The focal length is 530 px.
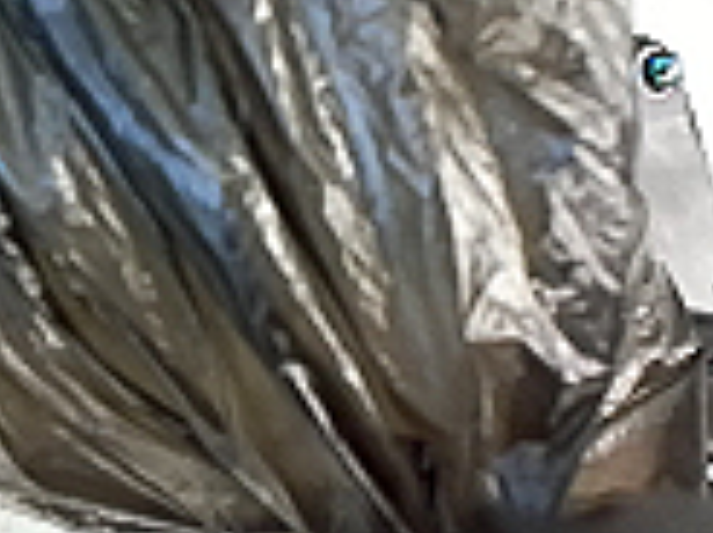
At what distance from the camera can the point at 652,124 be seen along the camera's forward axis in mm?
491

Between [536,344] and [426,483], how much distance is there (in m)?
0.044

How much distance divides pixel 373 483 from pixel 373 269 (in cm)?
5.3

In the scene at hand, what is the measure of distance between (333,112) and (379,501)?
0.095 meters

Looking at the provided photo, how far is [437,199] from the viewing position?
0.122 metres

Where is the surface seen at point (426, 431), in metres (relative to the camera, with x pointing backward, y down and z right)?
(-0.129, 0.040, 0.017)

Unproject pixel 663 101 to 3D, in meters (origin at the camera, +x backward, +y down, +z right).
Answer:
(-0.520, -0.156, 0.287)

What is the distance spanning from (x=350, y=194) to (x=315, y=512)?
8.6cm

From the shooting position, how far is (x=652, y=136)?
50.2cm

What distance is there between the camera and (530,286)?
130mm

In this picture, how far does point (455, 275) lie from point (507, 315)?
0.017m

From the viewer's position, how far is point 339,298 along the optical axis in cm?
12.9

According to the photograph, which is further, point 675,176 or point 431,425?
point 675,176

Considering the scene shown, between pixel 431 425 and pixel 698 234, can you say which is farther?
pixel 698 234

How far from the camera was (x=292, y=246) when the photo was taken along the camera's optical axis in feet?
0.438

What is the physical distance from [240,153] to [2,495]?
0.133 m

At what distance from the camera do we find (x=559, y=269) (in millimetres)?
133

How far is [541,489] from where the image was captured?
136mm

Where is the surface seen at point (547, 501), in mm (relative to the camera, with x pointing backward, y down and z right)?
(-136, 59, 48)

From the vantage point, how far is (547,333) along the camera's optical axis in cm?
13.2
